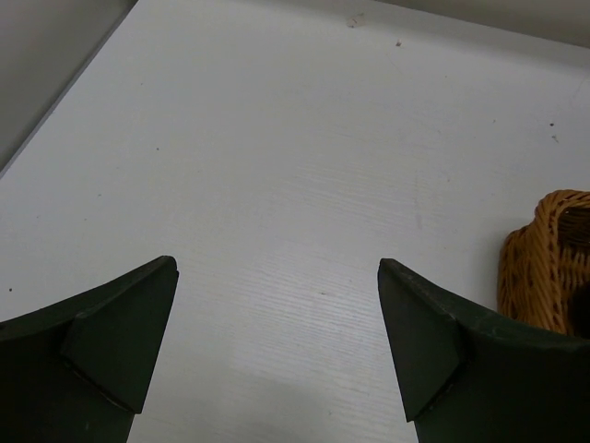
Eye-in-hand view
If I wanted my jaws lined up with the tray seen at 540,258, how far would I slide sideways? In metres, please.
Right: 0.180 m
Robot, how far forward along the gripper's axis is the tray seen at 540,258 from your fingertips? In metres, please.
0.059 m
